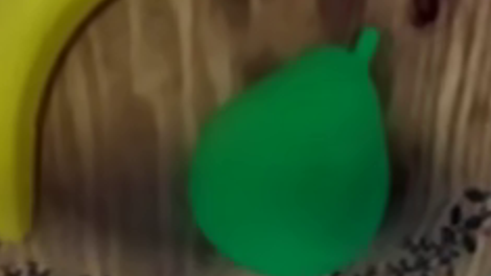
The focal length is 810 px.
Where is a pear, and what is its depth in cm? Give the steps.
Location: (289, 170)
Endpoints: (192, 166), (388, 150)
Span in the image = √((388 − 192)² + (166 − 150)²) = 197 px
Actual span ≈ 7.0 cm
Distance = focal length × actual span / span in the image = 810 × 7.0 / 197 = 28.8 cm
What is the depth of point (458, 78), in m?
0.305
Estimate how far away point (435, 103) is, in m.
0.310
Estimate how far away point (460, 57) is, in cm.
30.3
